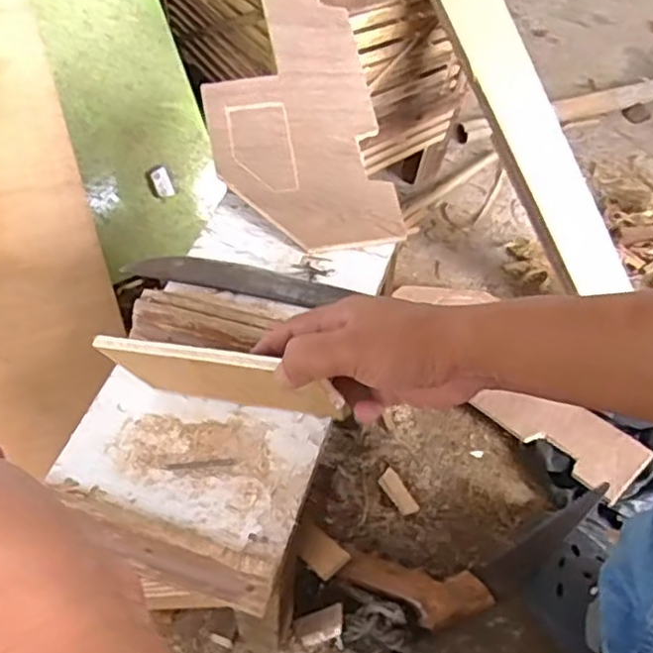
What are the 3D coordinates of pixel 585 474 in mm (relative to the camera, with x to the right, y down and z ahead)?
(297, 170, 783)

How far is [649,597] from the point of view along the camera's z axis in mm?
531

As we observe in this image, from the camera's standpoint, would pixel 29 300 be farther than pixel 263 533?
Yes

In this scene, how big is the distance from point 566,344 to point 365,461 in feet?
1.68

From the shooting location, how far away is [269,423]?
51.0cm

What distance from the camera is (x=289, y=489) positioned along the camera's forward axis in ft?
1.58

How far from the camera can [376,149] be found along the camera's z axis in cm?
101.1

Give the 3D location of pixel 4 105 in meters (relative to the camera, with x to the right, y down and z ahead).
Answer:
(-0.342, -0.234, 0.731)

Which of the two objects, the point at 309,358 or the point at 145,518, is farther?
the point at 145,518

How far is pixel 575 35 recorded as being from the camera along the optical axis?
150.5 cm

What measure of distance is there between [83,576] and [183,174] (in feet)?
2.49

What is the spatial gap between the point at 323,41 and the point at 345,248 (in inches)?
9.13

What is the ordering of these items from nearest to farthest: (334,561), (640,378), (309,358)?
(640,378)
(309,358)
(334,561)

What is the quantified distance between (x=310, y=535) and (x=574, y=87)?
1.06 meters

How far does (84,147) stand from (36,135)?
3.93 inches

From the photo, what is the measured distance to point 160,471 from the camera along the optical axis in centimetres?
48.4

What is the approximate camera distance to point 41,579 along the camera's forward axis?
0.18 meters

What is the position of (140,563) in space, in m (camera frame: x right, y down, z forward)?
(-0.125, 0.159, 0.453)

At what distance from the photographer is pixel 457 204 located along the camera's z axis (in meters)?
1.12

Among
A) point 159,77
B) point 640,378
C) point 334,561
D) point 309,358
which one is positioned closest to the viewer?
point 640,378

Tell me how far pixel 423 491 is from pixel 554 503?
155 millimetres

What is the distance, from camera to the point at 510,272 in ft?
3.41

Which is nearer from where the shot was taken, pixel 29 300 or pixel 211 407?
pixel 211 407
